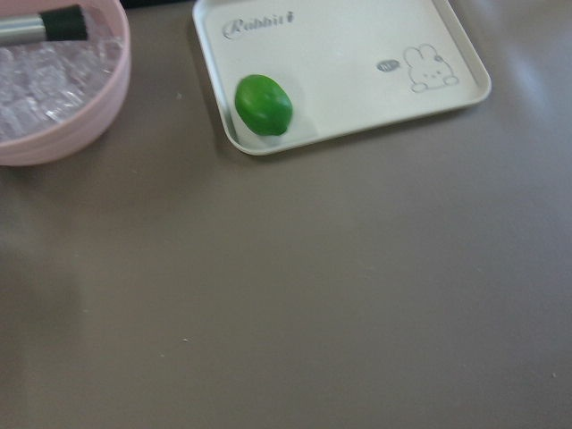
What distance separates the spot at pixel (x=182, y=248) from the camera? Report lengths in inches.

15.1

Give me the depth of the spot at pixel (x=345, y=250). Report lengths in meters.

0.396

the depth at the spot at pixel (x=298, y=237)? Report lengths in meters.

0.397

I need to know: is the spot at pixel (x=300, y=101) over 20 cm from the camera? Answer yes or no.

Yes.

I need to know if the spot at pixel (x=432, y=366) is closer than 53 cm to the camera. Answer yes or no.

Yes.

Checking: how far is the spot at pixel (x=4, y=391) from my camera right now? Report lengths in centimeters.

33.0

